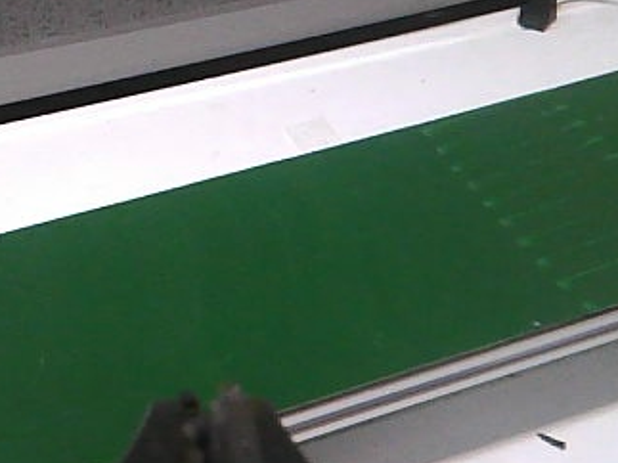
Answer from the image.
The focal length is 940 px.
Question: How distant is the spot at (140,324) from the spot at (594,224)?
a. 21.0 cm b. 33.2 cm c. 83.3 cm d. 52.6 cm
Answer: a. 21.0 cm

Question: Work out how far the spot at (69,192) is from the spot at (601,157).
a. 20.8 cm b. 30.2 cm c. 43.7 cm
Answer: b. 30.2 cm

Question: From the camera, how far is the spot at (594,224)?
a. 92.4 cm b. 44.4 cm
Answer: b. 44.4 cm

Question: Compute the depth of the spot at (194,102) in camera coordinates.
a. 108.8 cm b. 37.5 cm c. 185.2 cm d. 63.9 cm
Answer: d. 63.9 cm

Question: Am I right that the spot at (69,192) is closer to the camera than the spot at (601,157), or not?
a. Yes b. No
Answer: b. No

